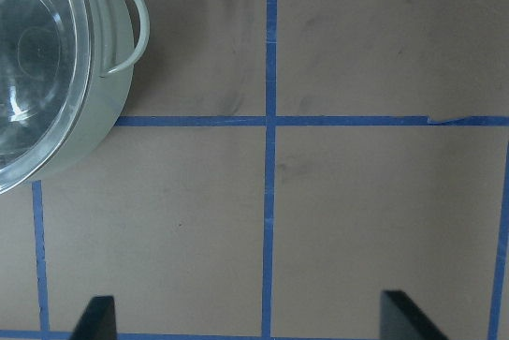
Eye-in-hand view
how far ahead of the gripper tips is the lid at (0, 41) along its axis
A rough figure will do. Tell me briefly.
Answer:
The approach-axis offset between the TCP and the lid at (0, 41) is 23 cm.
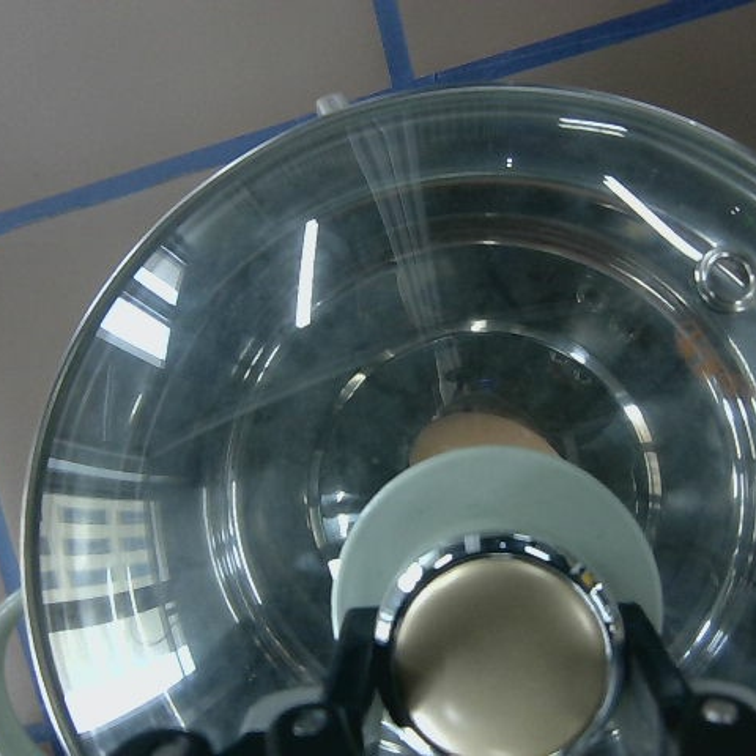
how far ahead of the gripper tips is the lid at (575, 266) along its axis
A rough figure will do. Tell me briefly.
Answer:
The approach-axis offset between the TCP and the lid at (575, 266) is 8 cm.
